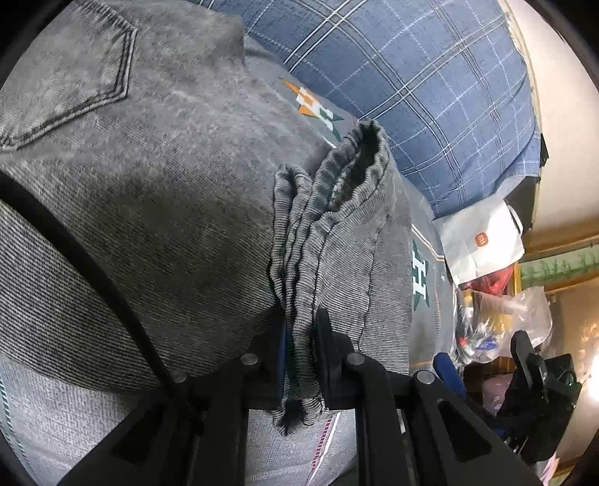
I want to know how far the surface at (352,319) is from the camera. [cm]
14 centimeters
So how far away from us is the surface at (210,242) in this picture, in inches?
4 inches
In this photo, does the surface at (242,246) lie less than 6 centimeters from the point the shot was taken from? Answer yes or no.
no
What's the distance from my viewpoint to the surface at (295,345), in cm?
10 centimeters
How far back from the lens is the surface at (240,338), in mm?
99 millimeters
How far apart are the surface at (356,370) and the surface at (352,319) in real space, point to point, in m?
0.07 meters
